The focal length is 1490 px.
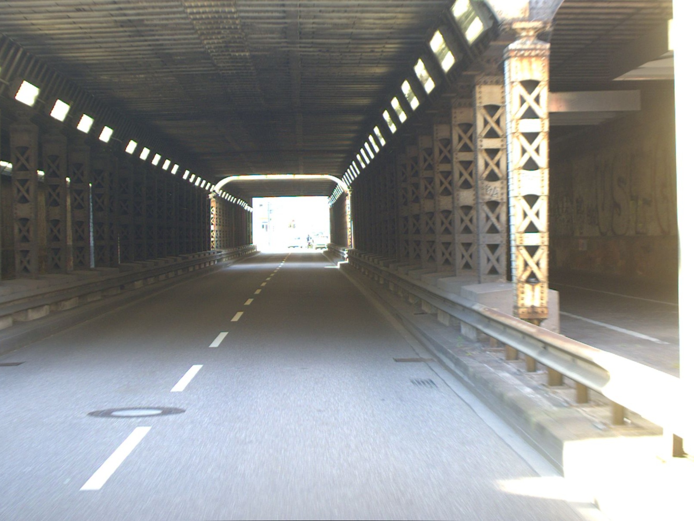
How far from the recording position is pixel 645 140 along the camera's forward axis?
129 feet

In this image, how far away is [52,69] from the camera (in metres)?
26.5

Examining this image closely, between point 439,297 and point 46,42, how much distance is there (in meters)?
7.77

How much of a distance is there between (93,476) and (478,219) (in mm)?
14978

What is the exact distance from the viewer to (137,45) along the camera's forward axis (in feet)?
80.4

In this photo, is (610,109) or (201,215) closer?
(610,109)

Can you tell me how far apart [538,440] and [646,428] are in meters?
0.95

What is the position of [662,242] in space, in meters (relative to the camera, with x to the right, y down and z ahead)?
(7.85, -0.44, 37.13)

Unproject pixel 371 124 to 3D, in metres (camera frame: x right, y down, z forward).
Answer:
(0.72, -3.96, 43.76)

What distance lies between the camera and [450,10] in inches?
838

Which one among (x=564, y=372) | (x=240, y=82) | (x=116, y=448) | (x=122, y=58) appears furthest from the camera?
(x=240, y=82)

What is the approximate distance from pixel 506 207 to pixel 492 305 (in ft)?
9.68

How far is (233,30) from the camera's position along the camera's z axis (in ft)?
75.3

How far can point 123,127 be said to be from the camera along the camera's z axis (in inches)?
1419

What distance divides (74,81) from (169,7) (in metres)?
8.84

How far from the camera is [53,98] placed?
26702 mm

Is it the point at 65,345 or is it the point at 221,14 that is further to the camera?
the point at 65,345

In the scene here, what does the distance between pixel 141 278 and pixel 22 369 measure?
786 inches

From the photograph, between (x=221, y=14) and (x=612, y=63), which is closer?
(x=221, y=14)

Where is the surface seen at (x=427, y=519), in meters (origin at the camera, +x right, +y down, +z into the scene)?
(0.45, 1.44, 8.34)

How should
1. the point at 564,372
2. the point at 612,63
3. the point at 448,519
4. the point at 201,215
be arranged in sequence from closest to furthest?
1. the point at 448,519
2. the point at 564,372
3. the point at 612,63
4. the point at 201,215

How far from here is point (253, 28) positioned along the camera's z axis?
22848 mm

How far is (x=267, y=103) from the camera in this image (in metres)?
36.2
